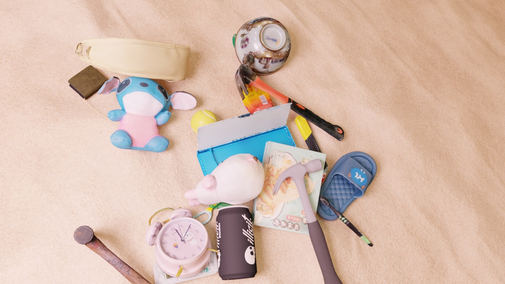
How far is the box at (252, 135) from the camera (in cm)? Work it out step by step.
Opposite edges: (196, 153), (289, 129)
Physical span ≈ 22.6 cm
Span in pixels = √((289 - 196)² + (153 - 129)²) = 96 px
Focal length ≈ 360 px
Distance from the camera = focal length · physical span / span in pixels = 360 · 22.6 / 96 = 84.8 cm
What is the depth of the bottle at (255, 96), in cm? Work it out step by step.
Opposite edges: (250, 82), (260, 110)
Physical span ≈ 7.9 cm
Span in pixels = √((260 - 250)² + (110 - 82)²) = 30 px
Distance from the camera = focal length · physical span / span in pixels = 360 · 7.9 / 30 = 94.8 cm
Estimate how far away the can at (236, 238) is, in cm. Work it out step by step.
Opposite edges: (233, 205), (239, 279)
Physical span ≈ 15.8 cm
Span in pixels = √((239 - 233)² + (279 - 205)²) = 74 px
Distance from the camera = focal length · physical span / span in pixels = 360 · 15.8 / 74 = 76.9 cm
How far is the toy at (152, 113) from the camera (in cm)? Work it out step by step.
Opposite edges: (99, 94), (192, 95)
Physical span ≈ 21.8 cm
Span in pixels = √((192 - 99)² + (95 - 94)²) = 93 px
Distance from the camera = focal length · physical span / span in pixels = 360 · 21.8 / 93 = 84.4 cm
